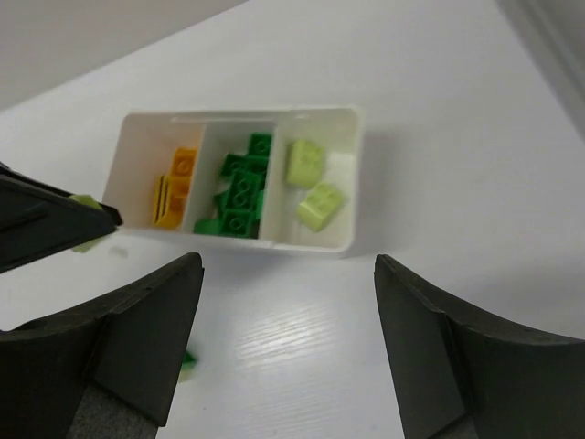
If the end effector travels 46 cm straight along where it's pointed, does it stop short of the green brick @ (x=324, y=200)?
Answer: no
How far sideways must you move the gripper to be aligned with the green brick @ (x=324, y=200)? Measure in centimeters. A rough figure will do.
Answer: right 3 cm
